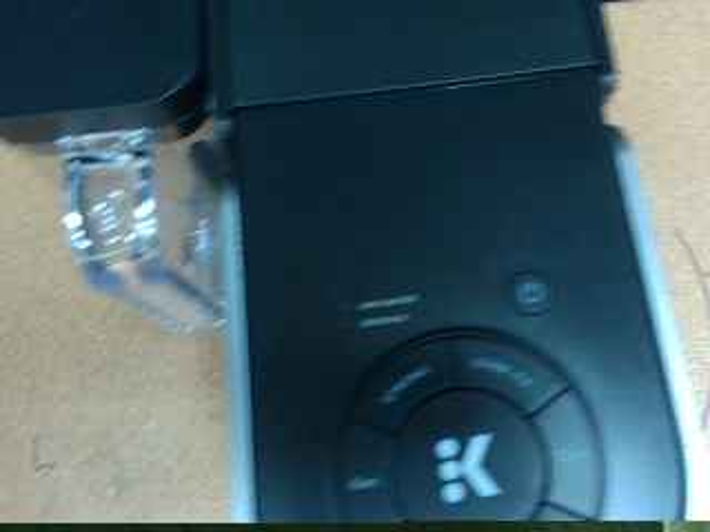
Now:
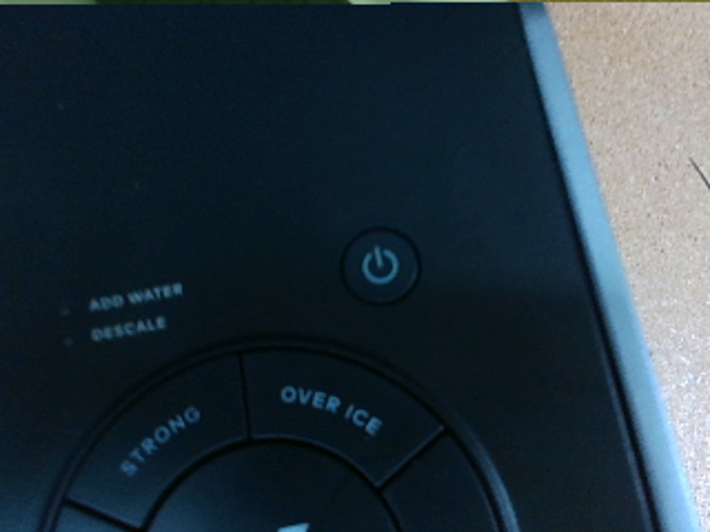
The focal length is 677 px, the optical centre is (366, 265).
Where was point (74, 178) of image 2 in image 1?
[347, 231]
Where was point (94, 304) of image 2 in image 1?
[362, 305]
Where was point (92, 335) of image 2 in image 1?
[362, 323]
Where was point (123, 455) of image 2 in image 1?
[384, 392]
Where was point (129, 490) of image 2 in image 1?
[389, 410]
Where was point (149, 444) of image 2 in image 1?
[399, 386]
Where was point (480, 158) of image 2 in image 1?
[587, 234]
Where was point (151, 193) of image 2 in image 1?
[393, 243]
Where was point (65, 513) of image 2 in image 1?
[353, 423]
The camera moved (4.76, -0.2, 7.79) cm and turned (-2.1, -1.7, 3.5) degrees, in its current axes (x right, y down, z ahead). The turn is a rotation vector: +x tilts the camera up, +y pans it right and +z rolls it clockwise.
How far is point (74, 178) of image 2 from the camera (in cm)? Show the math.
Same point in image 1: (347, 231)
Lens distortion: small
Without the rotation = (347, 231) rotated by (2.1, 1.7, -3.5) degrees = (364, 207)
Disparity in x = 364 - 74 = 290 px
Pixels from centre = 364 - 366 = -2 px
Depth = (focal length * move right - pixels from centre * move ahead) / disparity = (677 * 4.76 - (-2) * 7.79) / 290 = (3222.52 - (-15.58)) / 290 = 3238.1 / 290 = 11.2 cm
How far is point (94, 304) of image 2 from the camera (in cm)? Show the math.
Same point in image 1: (362, 305)
Lens distortion: small
Without the rotation = (362, 305) rotated by (2.1, 1.7, -3.5) degrees = (384, 280)
Disparity in x = 384 - 94 = 290 px
Pixels from centre = 384 - 366 = 18 px
Depth = (focal length * move right - pixels from centre * move ahead) / disparity = (677 * 4.76 - 18 * 7.79) / 290 = (3222.52 - 140.22) / 290 = 3082.3 / 290 = 10.6 cm
